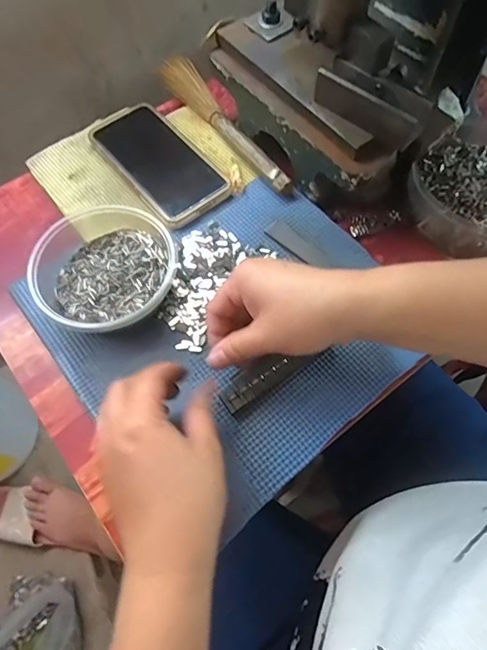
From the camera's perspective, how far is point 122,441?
251 mm

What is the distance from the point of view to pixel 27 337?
387mm

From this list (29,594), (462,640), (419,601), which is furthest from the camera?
(29,594)

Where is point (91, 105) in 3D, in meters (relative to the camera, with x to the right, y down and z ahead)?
(-0.217, -0.311, 0.631)

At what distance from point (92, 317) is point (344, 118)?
0.264 meters

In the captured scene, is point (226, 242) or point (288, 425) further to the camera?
point (226, 242)

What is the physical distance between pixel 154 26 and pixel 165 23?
14 millimetres

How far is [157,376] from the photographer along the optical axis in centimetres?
28.6

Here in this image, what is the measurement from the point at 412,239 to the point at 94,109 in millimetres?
488

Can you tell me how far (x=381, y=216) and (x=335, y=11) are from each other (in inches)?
6.79

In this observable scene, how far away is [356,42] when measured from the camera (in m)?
0.348

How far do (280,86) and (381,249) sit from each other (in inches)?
6.79

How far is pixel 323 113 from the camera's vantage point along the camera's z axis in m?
0.376

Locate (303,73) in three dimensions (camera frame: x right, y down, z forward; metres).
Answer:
(0.054, -0.228, 0.402)

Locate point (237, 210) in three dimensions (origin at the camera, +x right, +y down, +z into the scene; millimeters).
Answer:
(-6, -110, 429)

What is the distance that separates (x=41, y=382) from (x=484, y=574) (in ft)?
1.074

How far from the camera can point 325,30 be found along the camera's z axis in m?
0.347

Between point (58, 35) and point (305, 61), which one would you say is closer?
point (305, 61)

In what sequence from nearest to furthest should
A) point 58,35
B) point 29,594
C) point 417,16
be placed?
point 417,16 < point 58,35 < point 29,594

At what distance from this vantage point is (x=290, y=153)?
41.5 centimetres

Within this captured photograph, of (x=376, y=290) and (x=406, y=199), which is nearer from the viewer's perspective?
(x=376, y=290)

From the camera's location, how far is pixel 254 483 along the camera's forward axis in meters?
0.320

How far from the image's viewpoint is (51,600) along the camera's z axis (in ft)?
2.566
